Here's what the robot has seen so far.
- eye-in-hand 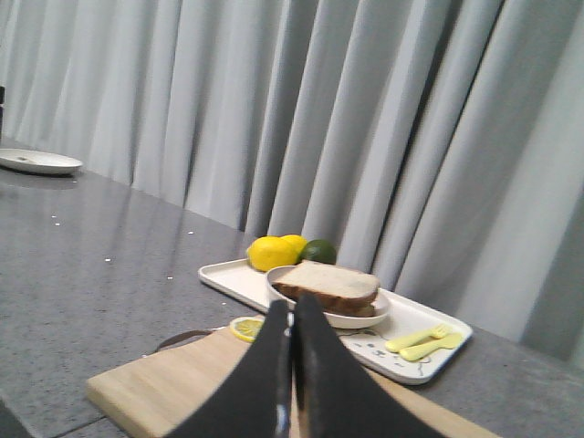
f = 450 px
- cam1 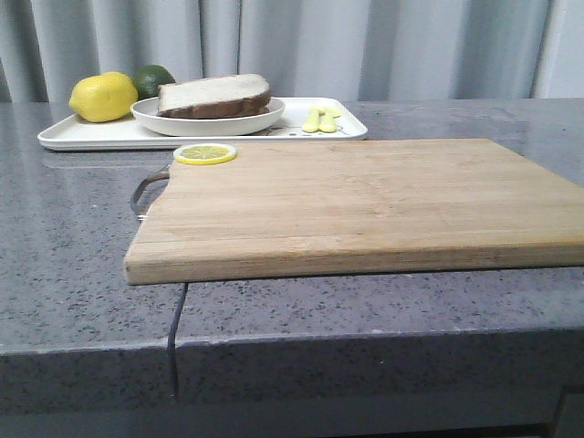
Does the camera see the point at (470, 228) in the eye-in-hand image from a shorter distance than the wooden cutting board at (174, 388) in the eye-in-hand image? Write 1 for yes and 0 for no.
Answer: 0
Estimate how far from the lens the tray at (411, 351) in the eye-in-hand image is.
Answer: It's about 57.7 centimeters away.
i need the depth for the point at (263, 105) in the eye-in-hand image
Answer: 104.9 centimeters from the camera.
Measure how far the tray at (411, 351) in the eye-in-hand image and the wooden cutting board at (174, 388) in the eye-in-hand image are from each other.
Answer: Best guess: 31.8 centimeters.
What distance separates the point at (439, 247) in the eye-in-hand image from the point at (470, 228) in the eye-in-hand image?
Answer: That's roughly 6.2 centimeters.
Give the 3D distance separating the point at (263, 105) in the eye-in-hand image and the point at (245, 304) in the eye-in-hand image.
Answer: It comes to 56.0 centimeters.
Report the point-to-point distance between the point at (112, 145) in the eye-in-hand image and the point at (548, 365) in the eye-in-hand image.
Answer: roughly 118.3 centimeters
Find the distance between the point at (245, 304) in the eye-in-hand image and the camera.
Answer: Its depth is about 63.5 centimeters.
